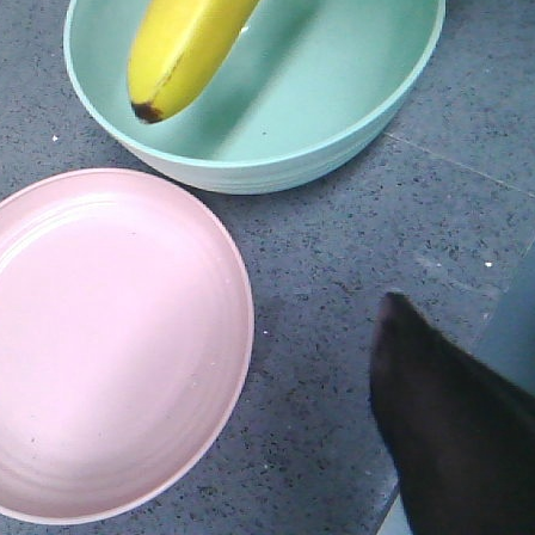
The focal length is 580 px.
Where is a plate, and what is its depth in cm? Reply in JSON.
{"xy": [104, 283], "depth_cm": 35.5}
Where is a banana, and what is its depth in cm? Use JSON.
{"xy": [202, 4], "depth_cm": 24.4}
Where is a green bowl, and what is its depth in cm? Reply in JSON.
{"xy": [338, 40], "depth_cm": 36.7}
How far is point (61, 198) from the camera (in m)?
0.375
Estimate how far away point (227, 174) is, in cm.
27.5
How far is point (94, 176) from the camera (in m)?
0.365
